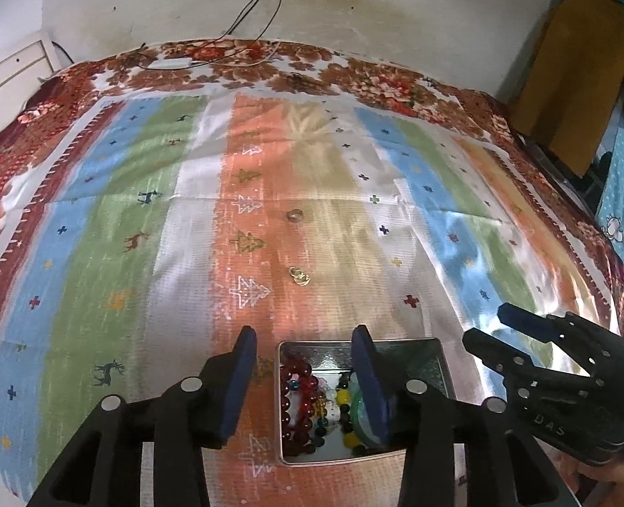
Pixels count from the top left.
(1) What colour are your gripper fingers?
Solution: My gripper fingers are black.
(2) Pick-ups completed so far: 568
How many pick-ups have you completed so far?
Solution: I have completed 568 pick-ups so far.
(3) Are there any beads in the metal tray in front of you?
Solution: Yes, there are beads in the metal tray.
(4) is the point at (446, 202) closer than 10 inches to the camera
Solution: nope
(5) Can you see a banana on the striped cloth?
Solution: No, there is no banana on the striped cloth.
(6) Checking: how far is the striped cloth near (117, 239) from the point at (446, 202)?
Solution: approx 21.2 inches
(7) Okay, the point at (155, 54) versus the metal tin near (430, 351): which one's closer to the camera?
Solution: The metal tin near (430, 351) is closer to the camera.
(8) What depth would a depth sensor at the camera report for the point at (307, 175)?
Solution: It's roughly 17.0 inches from the lens.
